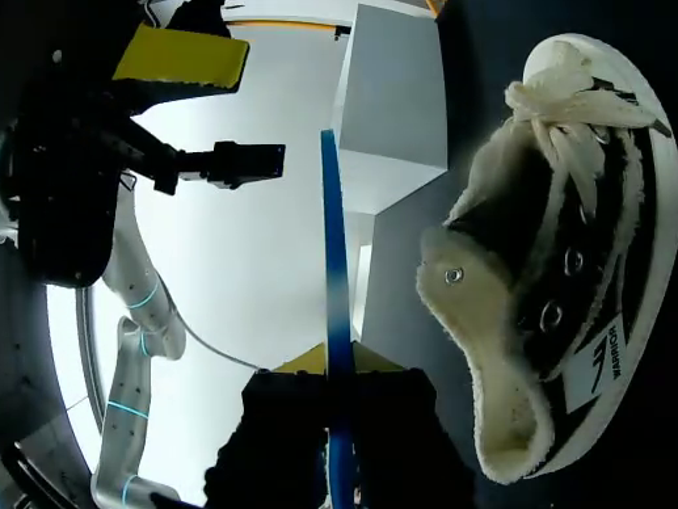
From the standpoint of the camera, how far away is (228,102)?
150.5 centimetres

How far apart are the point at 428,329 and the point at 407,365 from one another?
8.7 cm

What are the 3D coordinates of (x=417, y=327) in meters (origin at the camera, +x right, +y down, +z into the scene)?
(0.110, 0.103, 0.370)

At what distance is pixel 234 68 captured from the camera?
0.06m

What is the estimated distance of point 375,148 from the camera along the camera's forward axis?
0.31 metres

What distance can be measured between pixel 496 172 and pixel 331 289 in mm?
85

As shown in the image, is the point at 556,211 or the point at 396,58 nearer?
the point at 556,211

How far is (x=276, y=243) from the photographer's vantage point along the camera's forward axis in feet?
5.08

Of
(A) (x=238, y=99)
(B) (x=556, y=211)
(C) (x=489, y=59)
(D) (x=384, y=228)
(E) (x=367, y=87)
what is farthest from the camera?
(A) (x=238, y=99)

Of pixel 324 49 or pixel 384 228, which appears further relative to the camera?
pixel 324 49

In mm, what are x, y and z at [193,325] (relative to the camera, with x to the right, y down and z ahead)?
(-889, 441, 1486)

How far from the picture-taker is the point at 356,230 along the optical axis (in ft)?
5.27

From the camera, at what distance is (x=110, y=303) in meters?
1.41

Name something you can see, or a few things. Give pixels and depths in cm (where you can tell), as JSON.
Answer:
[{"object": "insole", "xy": [333, 263]}, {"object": "shoe", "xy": [564, 276], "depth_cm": 6.4}]

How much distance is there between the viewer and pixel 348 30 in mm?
1026

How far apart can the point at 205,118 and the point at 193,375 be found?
1.66 m

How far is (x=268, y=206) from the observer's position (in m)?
1.54

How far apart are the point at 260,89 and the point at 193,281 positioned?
4.220 ft
